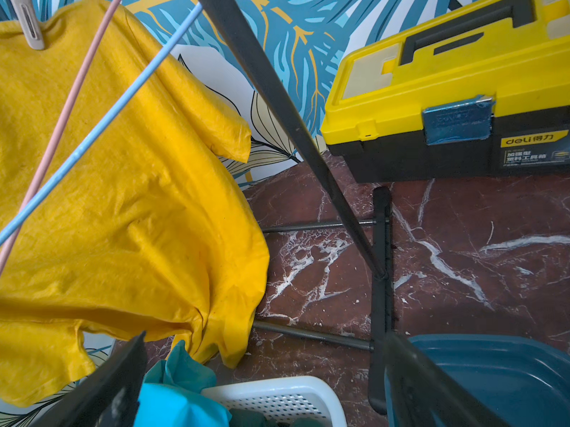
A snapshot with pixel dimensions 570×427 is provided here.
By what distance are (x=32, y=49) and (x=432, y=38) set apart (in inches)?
19.27

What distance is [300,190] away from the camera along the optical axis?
0.59 meters

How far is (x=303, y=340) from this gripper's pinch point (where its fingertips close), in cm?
34.4

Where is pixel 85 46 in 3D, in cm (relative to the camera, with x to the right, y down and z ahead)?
(-22.8, -17.8, 25.1)

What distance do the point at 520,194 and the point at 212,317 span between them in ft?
1.78

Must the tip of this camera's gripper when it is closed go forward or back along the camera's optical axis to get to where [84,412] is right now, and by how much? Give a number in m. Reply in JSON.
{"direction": "back", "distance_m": 0.036}

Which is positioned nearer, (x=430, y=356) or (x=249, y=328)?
(x=430, y=356)

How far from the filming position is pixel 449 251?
0.37 m

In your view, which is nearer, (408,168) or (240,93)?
(408,168)

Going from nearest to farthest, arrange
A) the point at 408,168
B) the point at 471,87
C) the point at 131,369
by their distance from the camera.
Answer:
the point at 131,369 < the point at 471,87 < the point at 408,168

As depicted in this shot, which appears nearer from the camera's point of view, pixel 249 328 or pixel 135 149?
pixel 135 149

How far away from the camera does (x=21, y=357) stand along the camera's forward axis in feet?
0.98

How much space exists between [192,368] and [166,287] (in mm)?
146

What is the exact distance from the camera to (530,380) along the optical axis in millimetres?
269

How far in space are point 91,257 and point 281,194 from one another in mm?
410

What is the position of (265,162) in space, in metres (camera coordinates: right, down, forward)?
(-0.059, -0.134, 0.668)

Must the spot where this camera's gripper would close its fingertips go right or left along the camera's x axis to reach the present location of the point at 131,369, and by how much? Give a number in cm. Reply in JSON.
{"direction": "left", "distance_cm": 4.6}

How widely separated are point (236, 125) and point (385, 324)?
1.136 feet

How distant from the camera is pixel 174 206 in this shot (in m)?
0.40

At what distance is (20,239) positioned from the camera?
26.7cm

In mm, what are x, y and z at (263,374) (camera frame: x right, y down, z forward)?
(-38, 253, 406)

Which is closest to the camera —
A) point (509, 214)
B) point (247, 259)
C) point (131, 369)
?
point (131, 369)

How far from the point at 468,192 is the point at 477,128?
4.67 inches

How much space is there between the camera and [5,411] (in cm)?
49.0

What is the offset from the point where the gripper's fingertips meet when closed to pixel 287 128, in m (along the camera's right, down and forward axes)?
(0.009, -0.109, 0.083)

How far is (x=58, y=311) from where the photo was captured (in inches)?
12.82

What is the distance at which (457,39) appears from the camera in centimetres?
32.3
